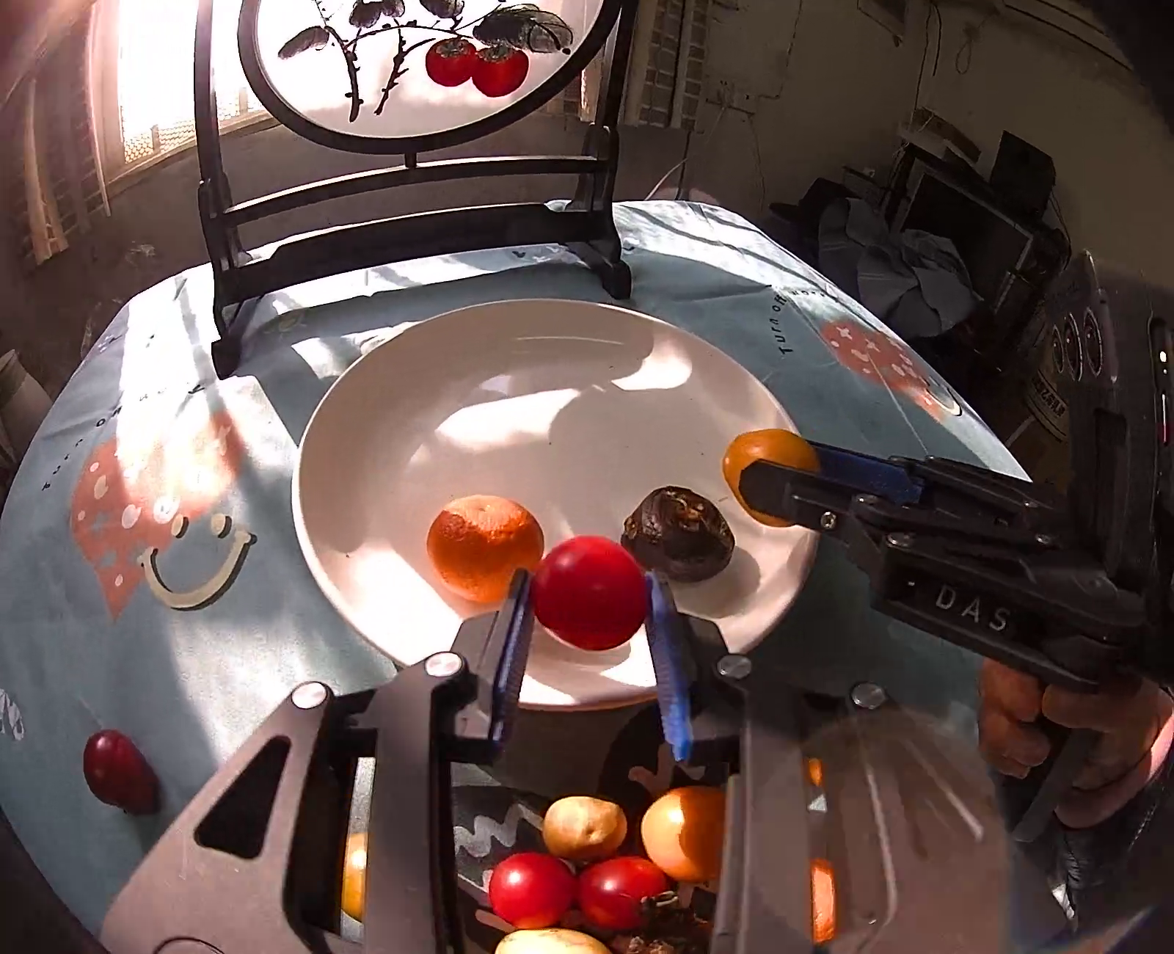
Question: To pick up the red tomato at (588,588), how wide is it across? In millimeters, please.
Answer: 31mm

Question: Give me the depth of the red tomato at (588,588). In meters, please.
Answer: 0.110m

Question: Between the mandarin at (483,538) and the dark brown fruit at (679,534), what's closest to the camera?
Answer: the mandarin

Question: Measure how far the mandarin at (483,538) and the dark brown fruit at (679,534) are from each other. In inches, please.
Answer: 3.1in

